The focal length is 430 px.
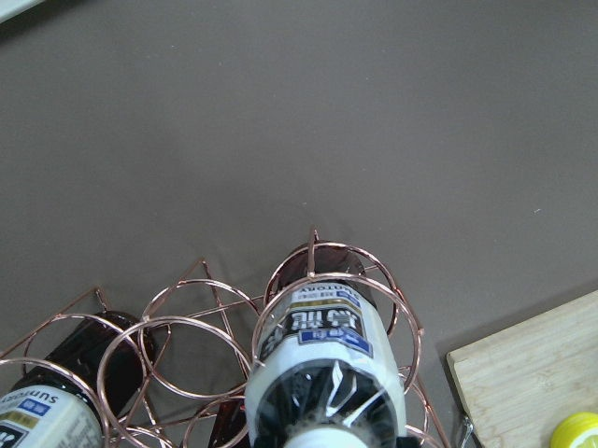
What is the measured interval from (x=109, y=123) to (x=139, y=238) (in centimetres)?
8.6

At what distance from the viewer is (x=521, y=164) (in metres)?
0.341

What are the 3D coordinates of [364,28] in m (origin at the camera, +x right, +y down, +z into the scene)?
(0.046, -0.140, 0.310)

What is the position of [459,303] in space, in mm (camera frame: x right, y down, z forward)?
(133, 68, 360)

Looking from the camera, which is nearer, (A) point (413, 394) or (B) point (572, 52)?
(B) point (572, 52)

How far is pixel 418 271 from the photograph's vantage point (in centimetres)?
35.2

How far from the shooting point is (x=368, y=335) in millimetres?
190

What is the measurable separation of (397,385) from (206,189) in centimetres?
20.8

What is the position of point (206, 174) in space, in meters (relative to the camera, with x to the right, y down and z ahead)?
(-0.070, -0.036, 0.323)

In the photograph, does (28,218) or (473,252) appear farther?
(473,252)

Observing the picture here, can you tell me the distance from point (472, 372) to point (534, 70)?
24.4 centimetres

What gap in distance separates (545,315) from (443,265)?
0.320 ft

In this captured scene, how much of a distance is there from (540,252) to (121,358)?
33.1cm

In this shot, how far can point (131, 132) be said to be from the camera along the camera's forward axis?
31.2 cm

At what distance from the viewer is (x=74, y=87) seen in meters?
0.303

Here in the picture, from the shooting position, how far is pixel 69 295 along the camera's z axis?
0.333 meters

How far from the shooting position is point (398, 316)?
1.171 feet

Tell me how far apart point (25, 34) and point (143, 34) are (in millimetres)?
79

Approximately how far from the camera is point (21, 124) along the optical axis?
30.5 cm

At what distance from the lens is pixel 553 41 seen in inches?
12.73
